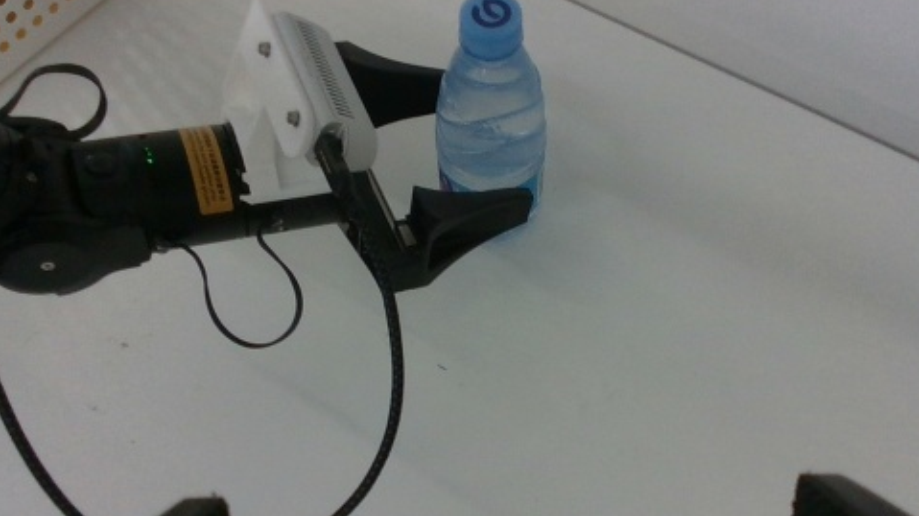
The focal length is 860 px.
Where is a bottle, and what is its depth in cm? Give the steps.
Pixel: (492, 110)
Edge pixels: (438, 104), (543, 104)
Size in the image = 543 − 438 = 105 px
Real size ≈ 6.1 cm
Depth = focal length × real size ÷ size in the image = 860 × 6.1 ÷ 105 = 50.0 cm
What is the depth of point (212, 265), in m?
0.558
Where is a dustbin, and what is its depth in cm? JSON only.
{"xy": [0, 33], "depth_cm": 61.2}
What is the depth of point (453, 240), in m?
0.434
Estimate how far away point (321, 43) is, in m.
0.373
